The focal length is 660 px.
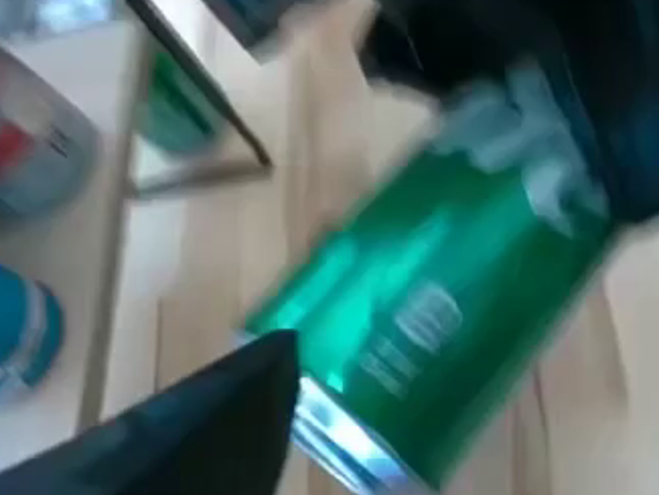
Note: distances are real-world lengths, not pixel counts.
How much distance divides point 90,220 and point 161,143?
0.187 meters

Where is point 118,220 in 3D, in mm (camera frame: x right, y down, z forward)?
(-87, -12, 296)

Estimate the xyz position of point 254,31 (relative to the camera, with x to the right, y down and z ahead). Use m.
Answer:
(-0.019, -0.059, 0.184)

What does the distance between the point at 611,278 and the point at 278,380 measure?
295 mm

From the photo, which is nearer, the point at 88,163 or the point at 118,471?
the point at 118,471

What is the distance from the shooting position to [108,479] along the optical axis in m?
0.064

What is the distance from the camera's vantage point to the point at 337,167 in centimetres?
44.4

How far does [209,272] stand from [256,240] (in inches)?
1.43

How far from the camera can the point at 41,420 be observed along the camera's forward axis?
10.22 inches

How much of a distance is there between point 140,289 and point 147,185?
0.263 ft

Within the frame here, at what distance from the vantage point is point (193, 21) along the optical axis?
0.554 meters

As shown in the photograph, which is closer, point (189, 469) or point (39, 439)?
point (189, 469)

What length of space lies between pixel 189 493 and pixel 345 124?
15.71 inches

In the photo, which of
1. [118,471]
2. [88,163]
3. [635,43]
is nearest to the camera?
[118,471]

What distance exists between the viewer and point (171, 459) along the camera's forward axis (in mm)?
70

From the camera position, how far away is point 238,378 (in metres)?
0.088

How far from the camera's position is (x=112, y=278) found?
0.287m

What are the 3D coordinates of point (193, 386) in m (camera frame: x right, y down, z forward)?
(-0.017, 0.018, 0.087)

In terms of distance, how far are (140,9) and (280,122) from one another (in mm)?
149

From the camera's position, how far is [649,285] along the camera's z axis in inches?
13.16

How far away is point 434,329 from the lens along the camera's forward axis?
0.146 m

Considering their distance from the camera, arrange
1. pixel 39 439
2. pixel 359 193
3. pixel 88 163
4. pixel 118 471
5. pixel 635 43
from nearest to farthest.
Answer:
pixel 118 471, pixel 635 43, pixel 39 439, pixel 88 163, pixel 359 193

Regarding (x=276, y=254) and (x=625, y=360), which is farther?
(x=276, y=254)
